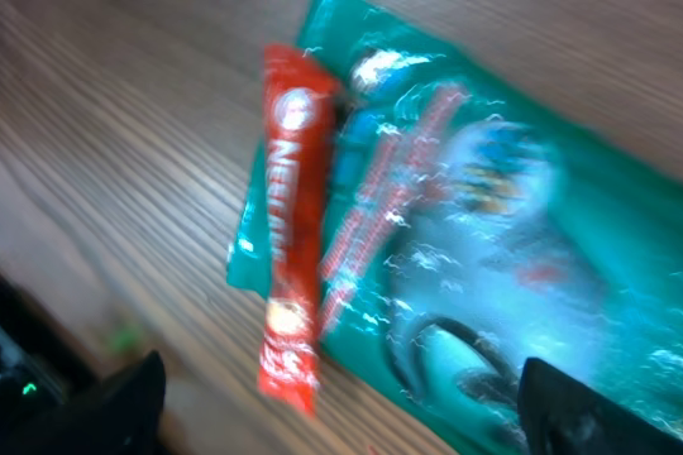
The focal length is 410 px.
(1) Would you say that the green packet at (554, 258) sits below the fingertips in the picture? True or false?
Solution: False
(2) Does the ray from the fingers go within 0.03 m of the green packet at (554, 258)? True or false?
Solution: False
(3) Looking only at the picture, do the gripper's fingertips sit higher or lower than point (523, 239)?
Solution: Lower
